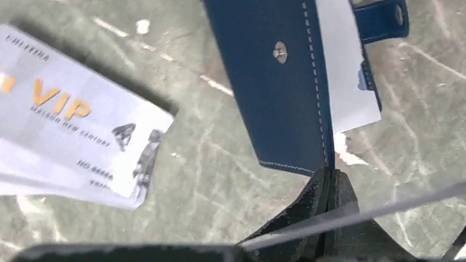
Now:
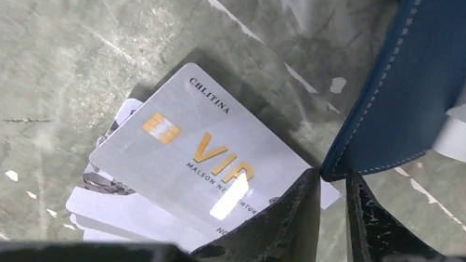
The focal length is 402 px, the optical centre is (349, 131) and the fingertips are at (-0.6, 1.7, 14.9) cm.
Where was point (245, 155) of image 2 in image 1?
[77, 93]
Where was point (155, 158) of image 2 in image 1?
[3, 106]
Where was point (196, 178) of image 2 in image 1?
[43, 119]
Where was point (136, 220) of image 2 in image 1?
[8, 163]
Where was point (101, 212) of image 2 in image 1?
out of view
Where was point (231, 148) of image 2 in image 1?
[63, 88]
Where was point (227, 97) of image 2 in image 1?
[43, 46]
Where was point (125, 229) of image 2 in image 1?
[4, 172]
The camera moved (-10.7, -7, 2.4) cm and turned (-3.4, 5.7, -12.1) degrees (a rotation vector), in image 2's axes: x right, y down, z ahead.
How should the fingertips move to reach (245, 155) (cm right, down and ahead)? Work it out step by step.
In image 1: (77, 93)
Lens distortion: small
Without the rotation = (77, 93) rotated by (3.4, -5.7, 12.1) degrees = (29, -1)
Shift in x = 29 - 245 = -216 px
Pixels from centre = 29 - 349 = -320 px
Depth = (focal length · move right - pixels from centre · move ahead) / shift = (402 · (-10.7) - (-320) · 2.4) / (-216) = (-4301.4 - (-768)) / (-216) = -3533.4 / (-216) = 16.4 cm
Right of the camera = (x - centre x) · depth / focal length = (245 - 349) · 16.4 / 402 = -4.2 cm
Down from the camera = (y - centre y) · depth / focal length = (155 - 131) · 16.4 / 402 = 1.0 cm
From the fingertips = (right, down, depth) - fingertips = (-4.2, 1.0, 16.4) - (-0.6, 1.7, 14.9) = (-3.6, -0.7, 1.5) cm
Between the fingers? maybe
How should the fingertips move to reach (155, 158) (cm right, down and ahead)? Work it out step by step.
In image 1: (3, 106)
Lens distortion: small
Without the rotation = (3, 106) rotated by (3.4, -5.7, 12.1) degrees = (-60, -6)
Shift in x = -60 - 155 = -215 px
Pixels from centre = -60 - 349 = -409 px
Depth = (focal length · move right - pixels from centre · move ahead) / shift = (402 · (-10.7) - (-409) · 2.4) / (-215) = (-4301.4 - (-981.6)) / (-215) = -3319.8 / (-215) = 15.4 cm
Right of the camera = (x - centre x) · depth / focal length = (155 - 349) · 15.4 / 402 = -7.4 cm
Down from the camera = (y - centre y) · depth / focal length = (158 - 131) · 15.4 / 402 = 1.0 cm
From the fingertips = (right, down, depth) - fingertips = (-7.4, 1.0, 15.4) - (-0.6, 1.7, 14.9) = (-6.8, -0.7, 0.5) cm
Between the fingers? no
